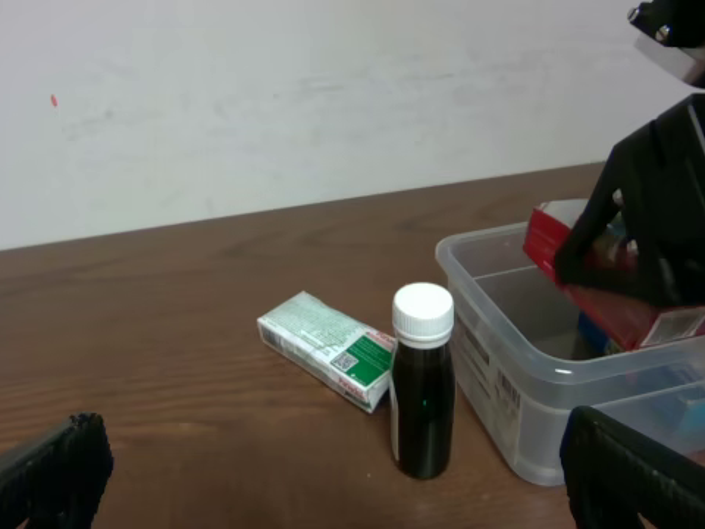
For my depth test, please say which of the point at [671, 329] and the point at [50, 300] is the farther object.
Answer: It would be the point at [50, 300].
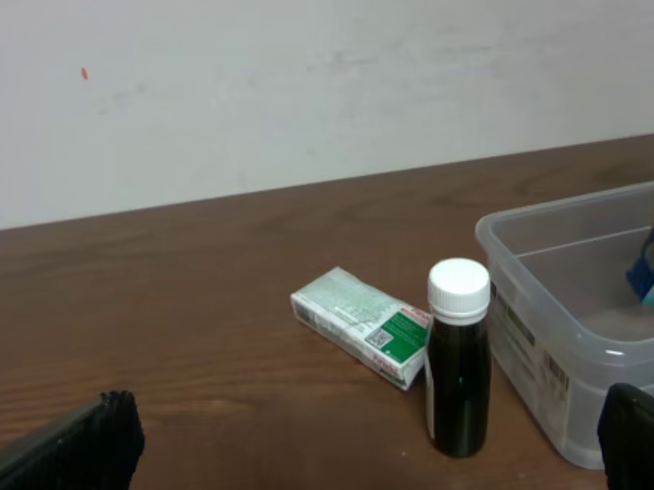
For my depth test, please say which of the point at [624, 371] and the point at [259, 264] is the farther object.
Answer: It would be the point at [259, 264].
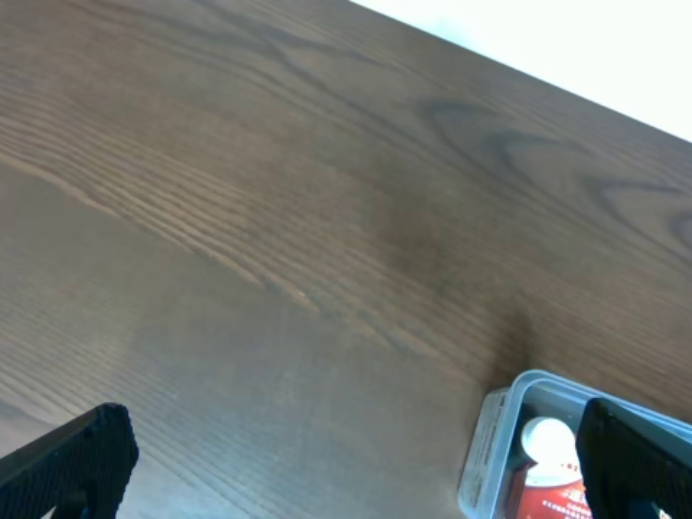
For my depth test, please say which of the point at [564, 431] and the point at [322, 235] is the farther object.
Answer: It would be the point at [322, 235].
